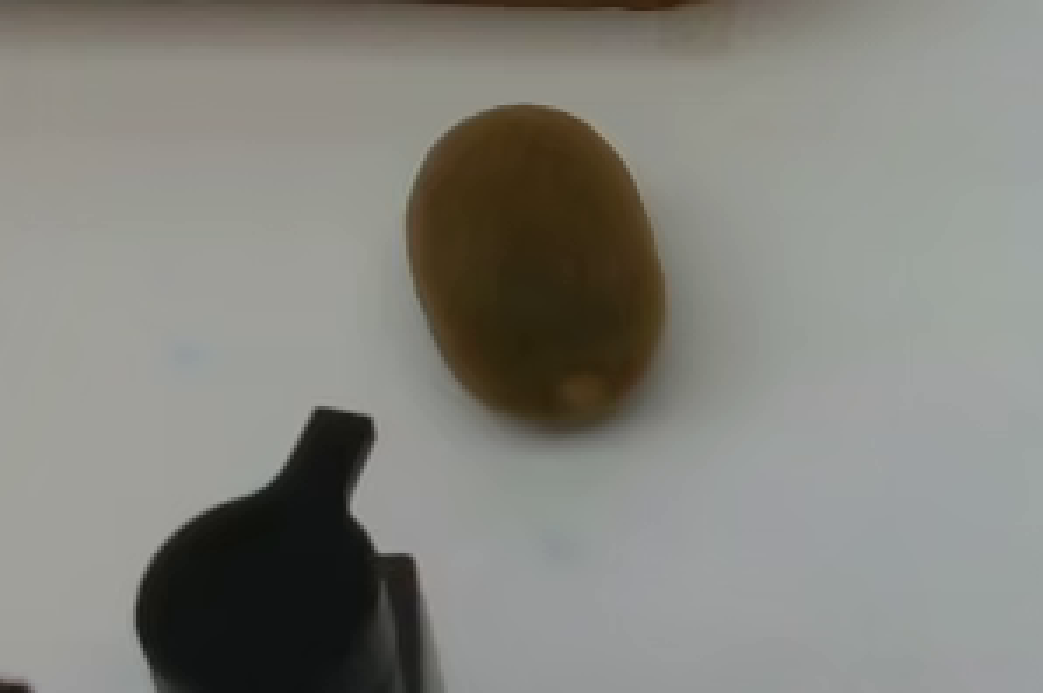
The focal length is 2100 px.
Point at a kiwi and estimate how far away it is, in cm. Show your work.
Position in the image: (540, 278)
Opposite edges: (424, 304), (650, 229)
Apparent size = √((650 − 424)² + (304 − 229)²) = 238 px
Actual size ≈ 5.2 cm
Depth = focal length × actual size / apparent size = 2100 × 5.2 / 238 = 45.9 cm
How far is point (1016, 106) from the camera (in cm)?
53.7
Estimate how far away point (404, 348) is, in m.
0.483
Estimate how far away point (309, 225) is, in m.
0.509
